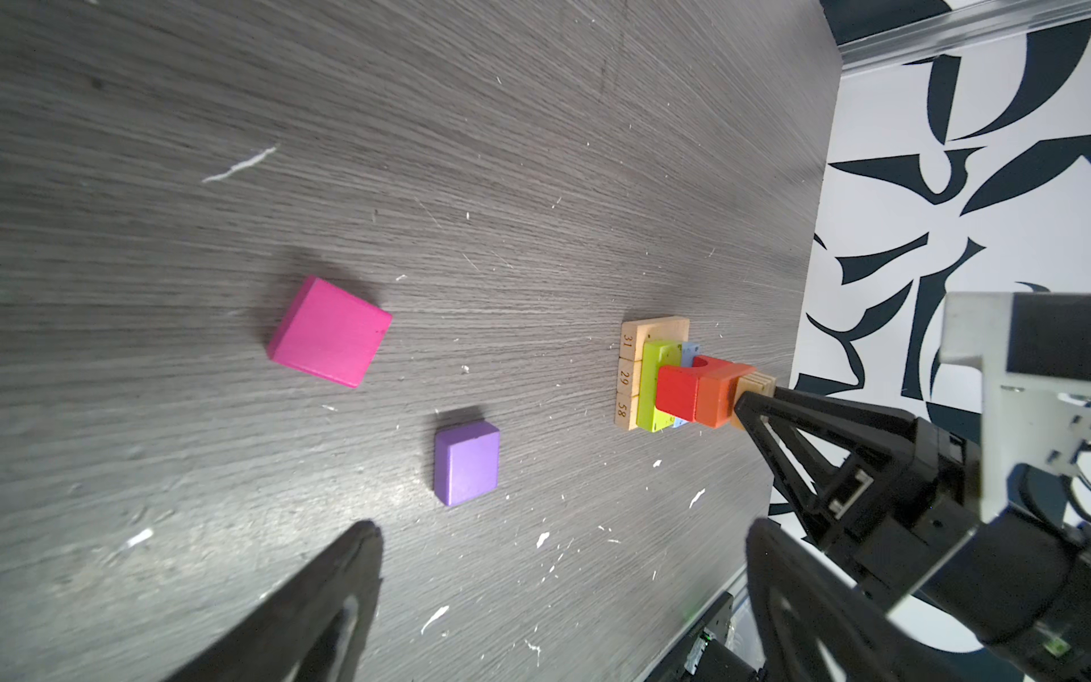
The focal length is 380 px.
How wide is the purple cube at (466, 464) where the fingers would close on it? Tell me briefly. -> It's about 0.032 m across.
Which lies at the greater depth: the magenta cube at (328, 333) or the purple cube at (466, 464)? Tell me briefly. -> That's the purple cube.
